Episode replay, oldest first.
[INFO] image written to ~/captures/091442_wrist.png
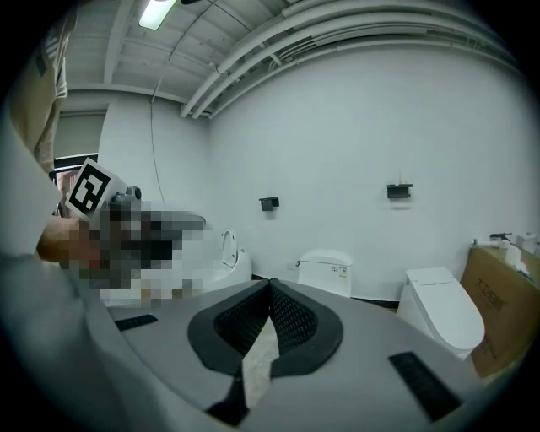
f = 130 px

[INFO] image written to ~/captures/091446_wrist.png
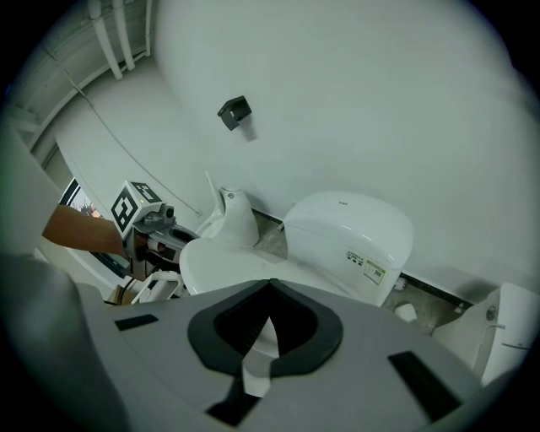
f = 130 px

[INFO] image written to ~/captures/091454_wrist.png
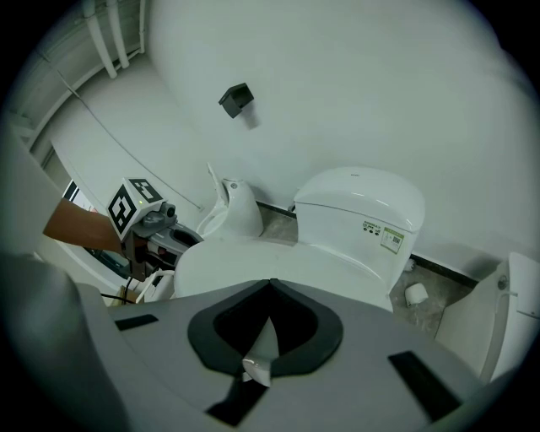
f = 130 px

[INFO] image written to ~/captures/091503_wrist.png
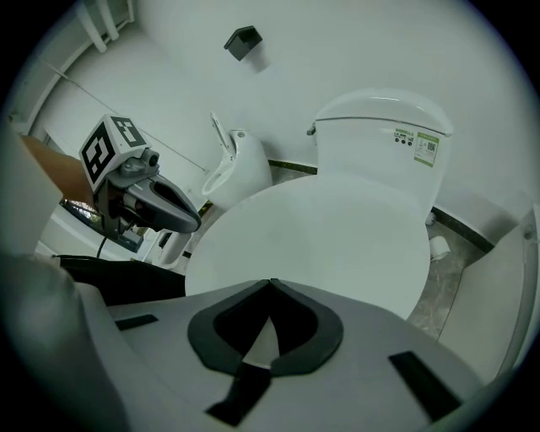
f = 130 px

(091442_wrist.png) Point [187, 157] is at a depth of 1.53 metres.
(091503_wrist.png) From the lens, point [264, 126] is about 0.95 metres away.
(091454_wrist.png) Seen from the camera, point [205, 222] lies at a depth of 1.20 metres.
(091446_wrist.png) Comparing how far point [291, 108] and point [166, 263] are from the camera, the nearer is point [166, 263].
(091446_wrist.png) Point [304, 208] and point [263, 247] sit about 0.94 metres from each other.
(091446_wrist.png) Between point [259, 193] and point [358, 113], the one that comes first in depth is point [358, 113].
